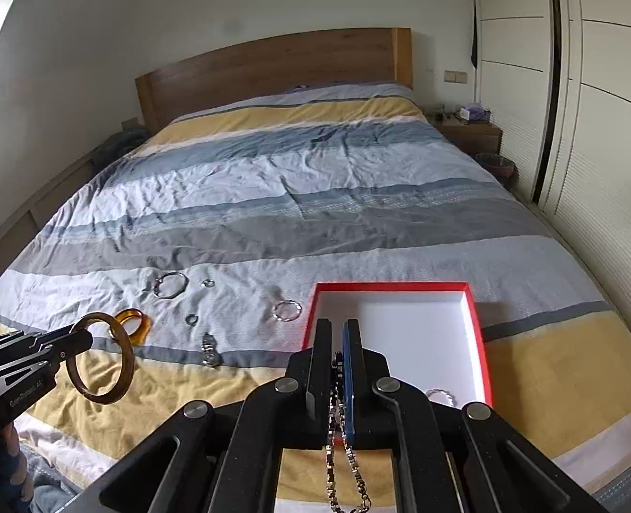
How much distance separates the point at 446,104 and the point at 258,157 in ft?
4.83

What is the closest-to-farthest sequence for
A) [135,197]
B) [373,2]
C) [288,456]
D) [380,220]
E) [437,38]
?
[288,456], [380,220], [135,197], [373,2], [437,38]

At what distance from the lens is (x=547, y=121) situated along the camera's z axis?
948 mm

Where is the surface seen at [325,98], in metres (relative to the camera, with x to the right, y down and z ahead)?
(0.042, -0.827, 1.367)

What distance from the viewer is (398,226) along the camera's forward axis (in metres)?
0.53

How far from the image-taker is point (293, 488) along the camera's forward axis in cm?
22.1

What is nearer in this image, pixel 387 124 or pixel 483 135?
pixel 387 124

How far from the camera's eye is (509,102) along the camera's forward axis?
4.002ft

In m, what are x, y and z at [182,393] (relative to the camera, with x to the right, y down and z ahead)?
(-0.176, 0.177, 0.322)

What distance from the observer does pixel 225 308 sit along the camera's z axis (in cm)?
42.8

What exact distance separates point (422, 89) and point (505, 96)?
0.57 meters

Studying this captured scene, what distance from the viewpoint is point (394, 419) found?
0.222 ft

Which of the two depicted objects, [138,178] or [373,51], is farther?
[373,51]

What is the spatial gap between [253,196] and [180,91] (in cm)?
148.7

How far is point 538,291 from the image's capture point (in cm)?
35.1

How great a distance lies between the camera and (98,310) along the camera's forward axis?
0.44 meters

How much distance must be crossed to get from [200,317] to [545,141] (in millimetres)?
1570

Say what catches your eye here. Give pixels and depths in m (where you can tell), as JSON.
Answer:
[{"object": "watch", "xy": [210, 352], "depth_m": 0.370}, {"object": "silver chain", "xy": [347, 474]}]
